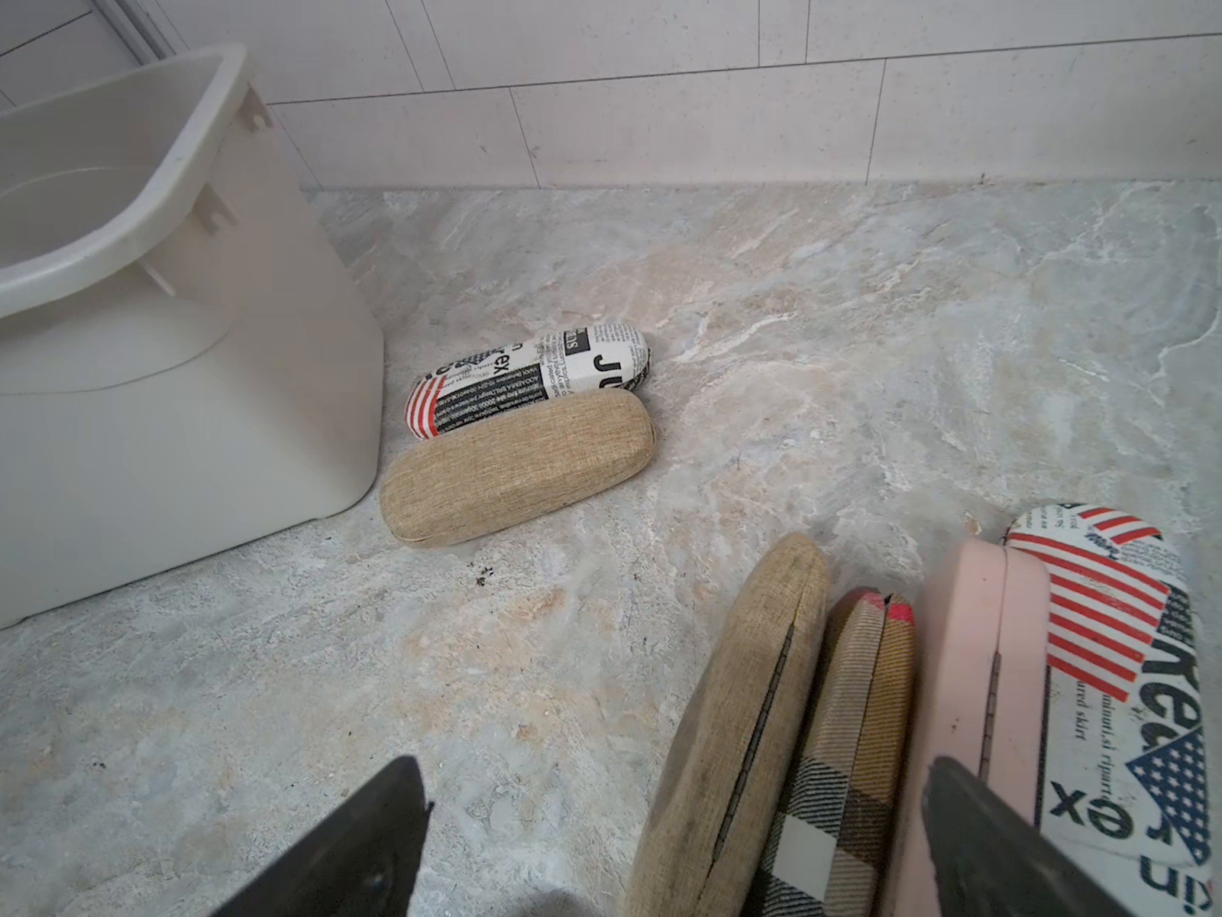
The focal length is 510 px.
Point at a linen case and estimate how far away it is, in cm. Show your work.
Location: (733, 715)
Endpoints: (682, 715), (794, 751)
Apparent span = √((794 − 682)² + (751 − 715)²) = 118 px
Actual span ≈ 4.0 cm
Distance = focal length × actual span ÷ apparent span = 510 × 4.0 ÷ 118 = 17.3 cm
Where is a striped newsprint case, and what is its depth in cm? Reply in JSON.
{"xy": [1106, 675], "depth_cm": 18.7}
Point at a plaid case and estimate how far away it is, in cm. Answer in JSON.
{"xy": [844, 755], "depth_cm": 16.6}
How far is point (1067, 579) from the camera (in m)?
0.211
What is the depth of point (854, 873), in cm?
15.2
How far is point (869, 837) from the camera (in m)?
0.156
